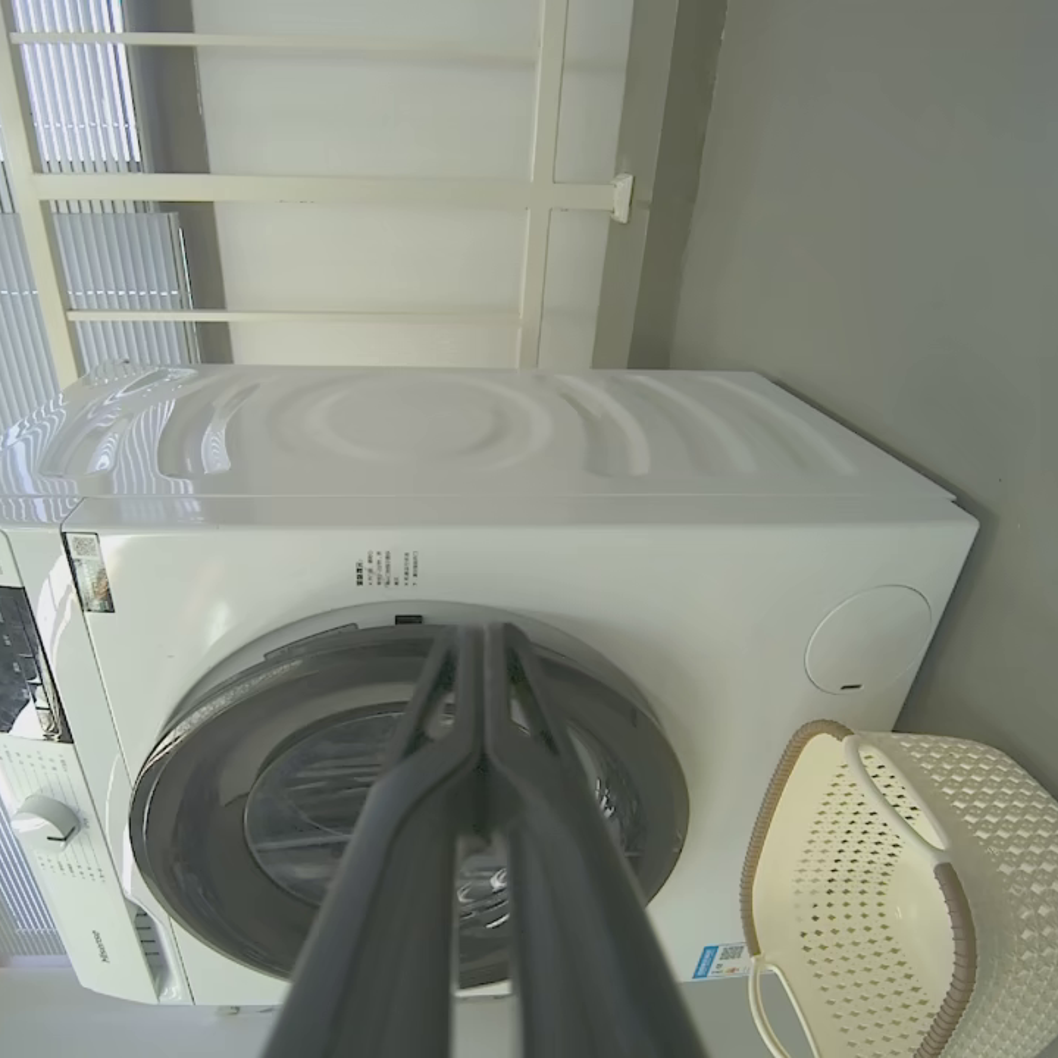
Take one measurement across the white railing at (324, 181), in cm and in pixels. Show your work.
Actual size: about 75.4 cm
Opposite edges: (12, 192), (553, 173)
Size in the image = sqrt((553 - 12)^2 + (192 - 173)^2) = 541 px
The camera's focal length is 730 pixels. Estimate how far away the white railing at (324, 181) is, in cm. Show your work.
Depth = focal length * actual size / size in the image = 730 * 75.4 / 541 = 101.7 cm
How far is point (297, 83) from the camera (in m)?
1.045
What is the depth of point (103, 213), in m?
1.102
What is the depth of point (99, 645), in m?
0.494
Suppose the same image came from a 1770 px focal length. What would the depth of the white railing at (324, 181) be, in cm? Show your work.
Depth = focal length * actual size / size in the image = 1770 * 75.4 / 541 = 246.7 cm
